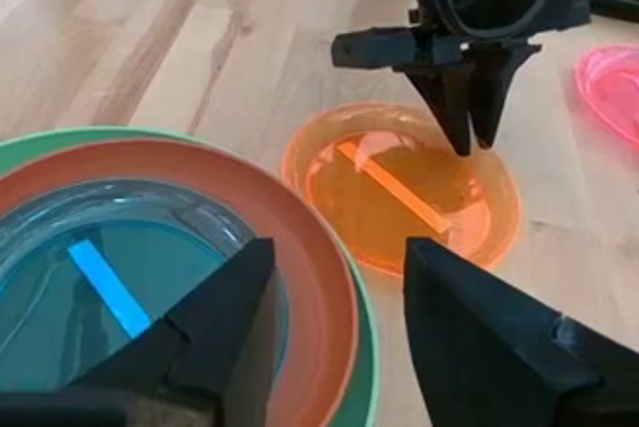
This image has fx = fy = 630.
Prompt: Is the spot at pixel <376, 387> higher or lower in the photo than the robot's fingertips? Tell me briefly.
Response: In the photo, the spot at pixel <376, 387> appears lower than the robot's fingertips.

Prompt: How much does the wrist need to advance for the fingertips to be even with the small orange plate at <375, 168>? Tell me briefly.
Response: About 309 mm.

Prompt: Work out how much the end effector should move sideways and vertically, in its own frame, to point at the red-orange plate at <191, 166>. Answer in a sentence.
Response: You'd move 57 mm left and 71 mm down.

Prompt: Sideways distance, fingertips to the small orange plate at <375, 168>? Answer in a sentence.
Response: I'd say 57 mm right.

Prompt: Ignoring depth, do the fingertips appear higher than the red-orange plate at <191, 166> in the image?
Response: No.

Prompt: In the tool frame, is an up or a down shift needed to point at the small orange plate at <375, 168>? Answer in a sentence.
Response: It's down in the gripper's frame.

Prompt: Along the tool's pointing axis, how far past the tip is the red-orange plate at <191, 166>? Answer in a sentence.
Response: It's 223 mm.

